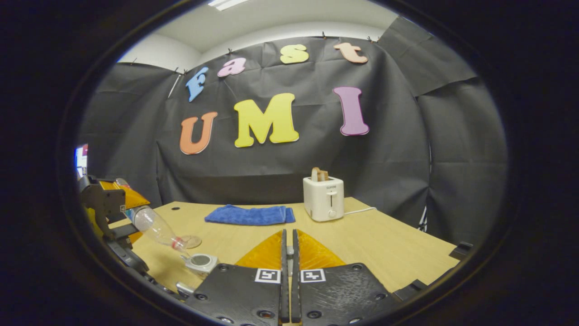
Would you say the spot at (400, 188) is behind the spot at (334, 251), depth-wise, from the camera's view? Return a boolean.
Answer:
true
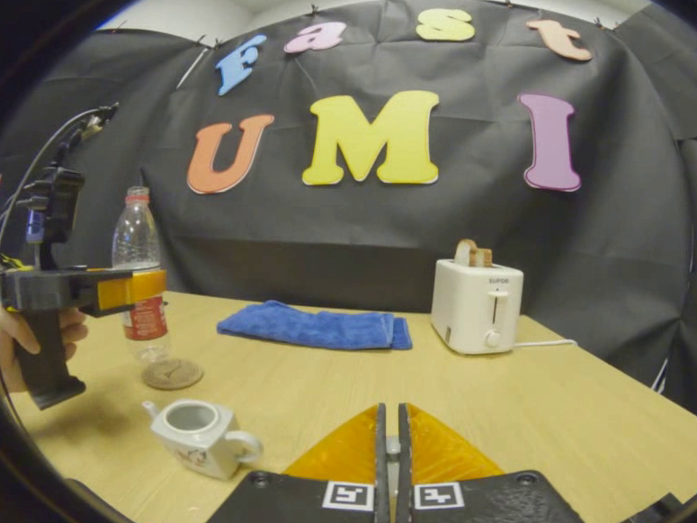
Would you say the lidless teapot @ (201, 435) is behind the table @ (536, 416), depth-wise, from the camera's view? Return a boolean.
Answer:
false
